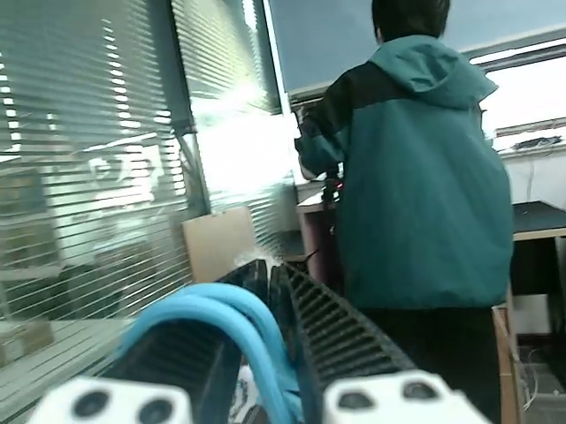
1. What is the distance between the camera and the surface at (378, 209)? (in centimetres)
I'd estimate 88.8 centimetres.
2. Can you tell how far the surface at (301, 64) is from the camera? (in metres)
Somewhere near 1.853 metres.
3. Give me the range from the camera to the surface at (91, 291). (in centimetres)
Depth: 85.1 centimetres.
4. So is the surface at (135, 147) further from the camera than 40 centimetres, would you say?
yep
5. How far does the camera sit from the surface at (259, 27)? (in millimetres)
That's 1753 millimetres.
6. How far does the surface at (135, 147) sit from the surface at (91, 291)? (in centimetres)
Best guess: 36.1 centimetres.
